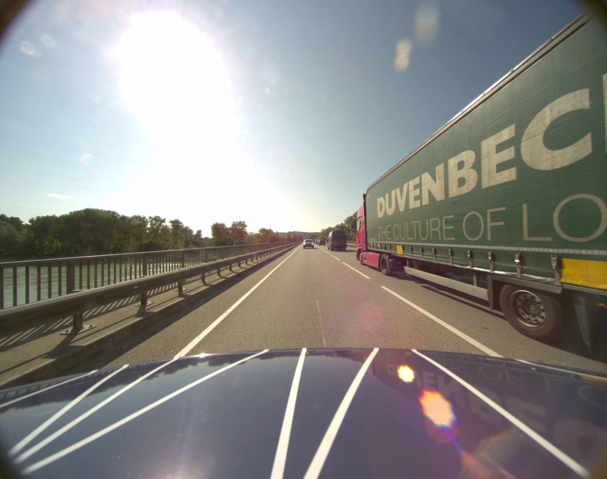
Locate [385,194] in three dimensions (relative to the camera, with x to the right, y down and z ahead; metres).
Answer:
(3.12, -1.84, 8.20)

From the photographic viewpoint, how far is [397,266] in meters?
7.71

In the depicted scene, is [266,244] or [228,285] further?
[266,244]

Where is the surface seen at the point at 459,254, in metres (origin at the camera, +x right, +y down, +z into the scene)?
(3.18, 0.26, 4.38)

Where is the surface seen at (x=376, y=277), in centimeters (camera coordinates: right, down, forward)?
(308, 151, 912)

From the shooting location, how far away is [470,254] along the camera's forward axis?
4078 mm

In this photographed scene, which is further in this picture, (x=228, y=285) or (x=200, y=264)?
(x=200, y=264)

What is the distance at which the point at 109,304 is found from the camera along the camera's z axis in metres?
3.53

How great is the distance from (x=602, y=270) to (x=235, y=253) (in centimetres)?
1395

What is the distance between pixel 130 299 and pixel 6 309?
5.08ft

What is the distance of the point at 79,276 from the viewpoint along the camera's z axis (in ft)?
14.0

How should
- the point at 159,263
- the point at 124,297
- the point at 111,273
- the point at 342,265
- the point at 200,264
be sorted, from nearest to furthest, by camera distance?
the point at 124,297 → the point at 111,273 → the point at 159,263 → the point at 200,264 → the point at 342,265

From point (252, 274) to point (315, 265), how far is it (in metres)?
4.58

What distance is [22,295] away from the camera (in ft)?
11.4

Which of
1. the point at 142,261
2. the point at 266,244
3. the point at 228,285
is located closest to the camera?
the point at 142,261

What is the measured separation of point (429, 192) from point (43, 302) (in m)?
8.27

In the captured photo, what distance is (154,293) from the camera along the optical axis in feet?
14.8

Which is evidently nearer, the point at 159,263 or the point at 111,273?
the point at 111,273

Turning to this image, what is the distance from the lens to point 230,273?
9764 millimetres

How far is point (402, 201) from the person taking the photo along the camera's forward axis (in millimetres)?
6798

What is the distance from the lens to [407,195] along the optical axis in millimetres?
6426

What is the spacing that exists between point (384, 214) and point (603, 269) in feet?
20.5

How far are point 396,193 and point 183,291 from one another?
7527 millimetres
